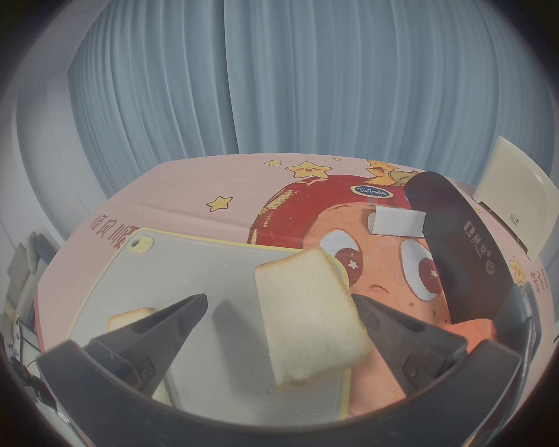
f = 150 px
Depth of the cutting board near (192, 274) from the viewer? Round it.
I'd estimate 12 centimetres.
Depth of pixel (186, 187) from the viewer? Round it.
I'd estimate 25 centimetres.
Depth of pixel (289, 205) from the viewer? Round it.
I'd estimate 19 centimetres.
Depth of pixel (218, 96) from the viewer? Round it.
I'd estimate 63 centimetres.
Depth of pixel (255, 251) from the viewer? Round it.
I'd estimate 13 centimetres.
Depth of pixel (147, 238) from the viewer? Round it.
I'd estimate 15 centimetres.
